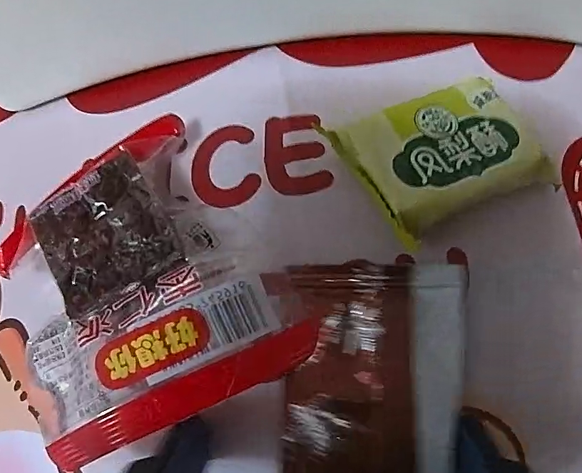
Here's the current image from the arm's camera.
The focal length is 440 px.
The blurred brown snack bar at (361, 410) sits 11 cm from the camera.
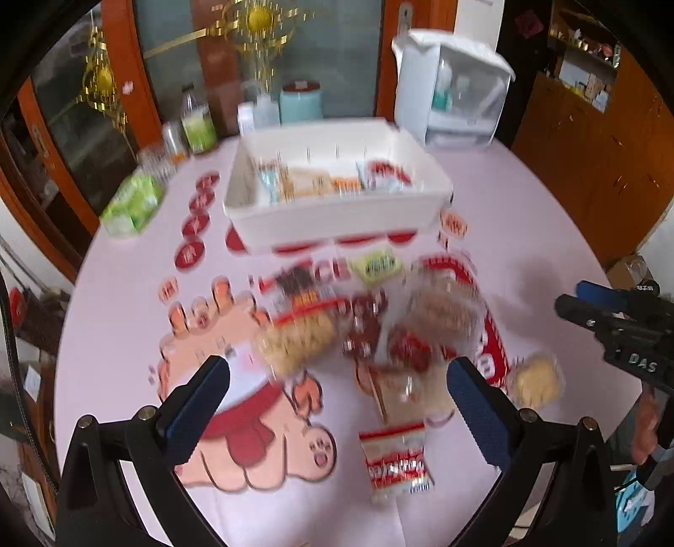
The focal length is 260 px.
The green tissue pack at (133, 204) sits 39 cm from the camera.
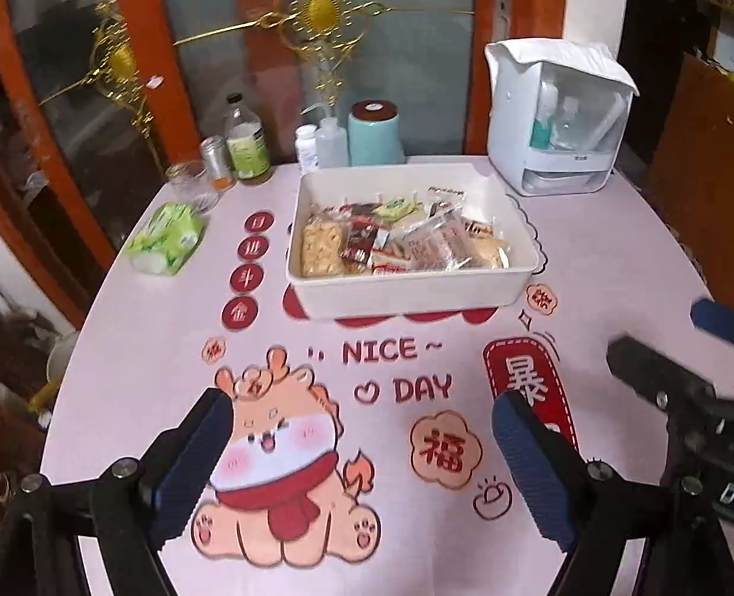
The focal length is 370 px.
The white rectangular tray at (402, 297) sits 45 cm from the camera.
